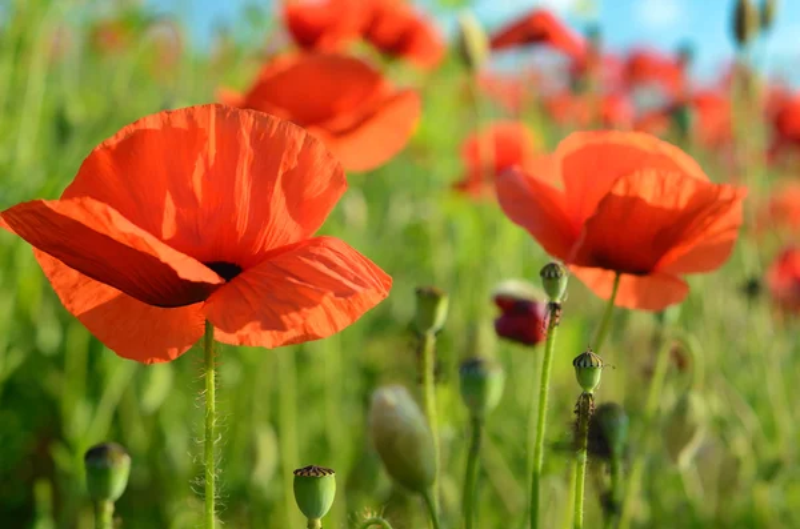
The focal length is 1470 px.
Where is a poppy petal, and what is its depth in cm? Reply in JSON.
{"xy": [215, 180], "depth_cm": 29.4}
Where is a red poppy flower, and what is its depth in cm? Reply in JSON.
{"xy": [628, 216], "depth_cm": 32.6}
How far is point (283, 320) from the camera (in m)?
0.273
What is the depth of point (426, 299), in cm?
33.8
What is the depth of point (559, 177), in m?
0.348
